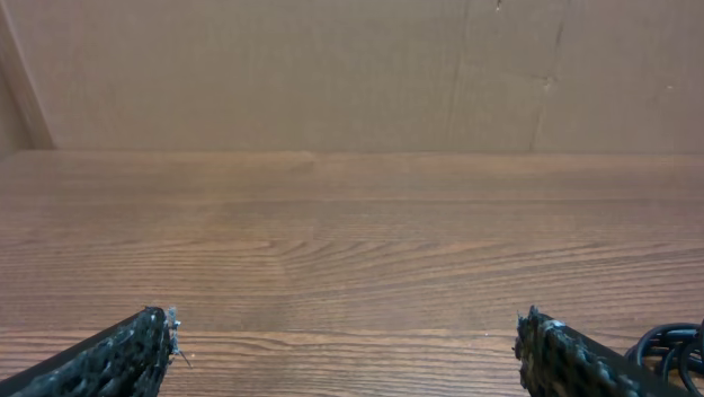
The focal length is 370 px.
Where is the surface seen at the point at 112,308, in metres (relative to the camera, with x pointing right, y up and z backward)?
(-0.211, -0.096, -0.317)

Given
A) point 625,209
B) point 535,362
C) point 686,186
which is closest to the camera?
point 535,362

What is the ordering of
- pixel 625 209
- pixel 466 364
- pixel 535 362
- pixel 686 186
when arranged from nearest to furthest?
pixel 535 362, pixel 466 364, pixel 625 209, pixel 686 186

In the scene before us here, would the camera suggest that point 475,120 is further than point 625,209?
Yes

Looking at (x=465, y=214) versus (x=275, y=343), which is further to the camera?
(x=465, y=214)

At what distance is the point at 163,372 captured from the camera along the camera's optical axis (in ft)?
0.309

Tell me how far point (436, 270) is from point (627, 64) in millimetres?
480

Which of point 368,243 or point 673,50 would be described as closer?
point 368,243

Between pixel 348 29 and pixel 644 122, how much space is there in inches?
20.05

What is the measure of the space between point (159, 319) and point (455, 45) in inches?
22.12

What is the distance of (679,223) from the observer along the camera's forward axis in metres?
0.438

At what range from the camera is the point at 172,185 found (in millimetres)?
515

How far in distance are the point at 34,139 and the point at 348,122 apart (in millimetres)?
538

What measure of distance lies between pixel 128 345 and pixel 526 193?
51.3 cm

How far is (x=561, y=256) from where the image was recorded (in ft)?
1.258

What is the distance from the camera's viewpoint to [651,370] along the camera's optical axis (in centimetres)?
26.4

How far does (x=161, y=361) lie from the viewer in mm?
92

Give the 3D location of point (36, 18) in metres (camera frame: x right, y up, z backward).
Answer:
(-0.458, 0.261, -0.525)

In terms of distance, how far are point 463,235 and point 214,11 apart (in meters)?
0.460

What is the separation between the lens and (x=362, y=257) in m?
0.381

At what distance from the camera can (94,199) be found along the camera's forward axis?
1.580 ft

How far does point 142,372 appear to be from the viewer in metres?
0.084

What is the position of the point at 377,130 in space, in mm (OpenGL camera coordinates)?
(43, 113, -608)
